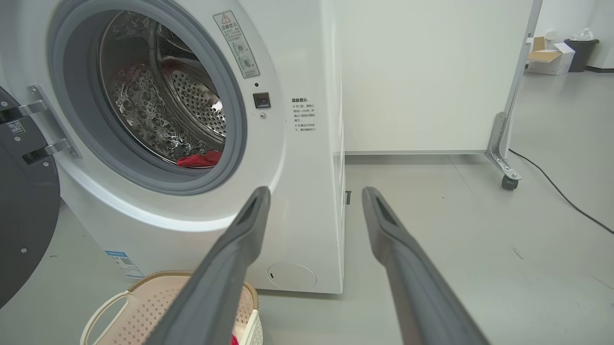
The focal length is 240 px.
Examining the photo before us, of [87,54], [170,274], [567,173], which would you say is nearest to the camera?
[87,54]

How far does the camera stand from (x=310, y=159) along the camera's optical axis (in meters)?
0.34

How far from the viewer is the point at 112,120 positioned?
0.44 m

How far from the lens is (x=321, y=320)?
516 millimetres

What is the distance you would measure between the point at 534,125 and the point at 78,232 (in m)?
2.16

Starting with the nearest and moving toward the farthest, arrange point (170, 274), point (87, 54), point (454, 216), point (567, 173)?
point (87, 54), point (170, 274), point (454, 216), point (567, 173)

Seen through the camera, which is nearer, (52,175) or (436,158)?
(52,175)

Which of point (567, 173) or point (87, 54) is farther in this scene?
point (567, 173)

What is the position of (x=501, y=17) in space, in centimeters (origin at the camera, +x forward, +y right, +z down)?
(63.8, 55.4, -48.9)

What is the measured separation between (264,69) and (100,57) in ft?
1.08

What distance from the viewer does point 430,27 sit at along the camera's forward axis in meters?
0.69

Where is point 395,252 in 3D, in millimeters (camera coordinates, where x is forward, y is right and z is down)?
(78, 30, 21)

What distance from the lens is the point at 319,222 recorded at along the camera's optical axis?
1.356 feet

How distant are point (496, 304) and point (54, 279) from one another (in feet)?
3.91

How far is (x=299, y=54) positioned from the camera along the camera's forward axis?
0.27m

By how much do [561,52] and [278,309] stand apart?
296.7 cm

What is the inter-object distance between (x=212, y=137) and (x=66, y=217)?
0.77 meters

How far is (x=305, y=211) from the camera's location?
402mm

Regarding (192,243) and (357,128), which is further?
(357,128)

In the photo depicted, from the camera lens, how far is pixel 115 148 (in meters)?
0.43

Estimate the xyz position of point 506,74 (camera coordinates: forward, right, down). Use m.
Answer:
(0.723, 0.632, -0.367)

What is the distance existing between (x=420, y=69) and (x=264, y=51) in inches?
26.70

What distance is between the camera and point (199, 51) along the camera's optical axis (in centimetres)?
28.9
